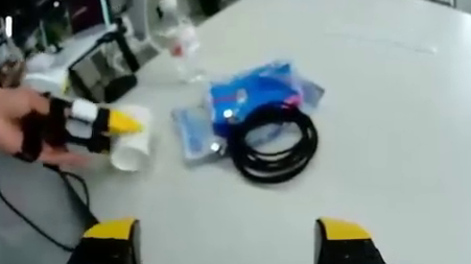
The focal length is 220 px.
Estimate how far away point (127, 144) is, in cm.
26.7
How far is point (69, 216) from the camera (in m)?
0.28
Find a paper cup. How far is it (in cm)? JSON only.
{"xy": [130, 154], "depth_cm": 27.4}
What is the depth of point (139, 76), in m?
0.56
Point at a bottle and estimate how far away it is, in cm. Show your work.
Location: (179, 31)
Edge pixels: (166, 45), (196, 31)
Span in the image = sqrt((196 - 166)^2 + (45 - 31)^2) = 33 px
True span: about 6.0 cm
Distance from the camera = focal length * true span / span in the image = 220 * 6.0 / 33 = 40.0 cm
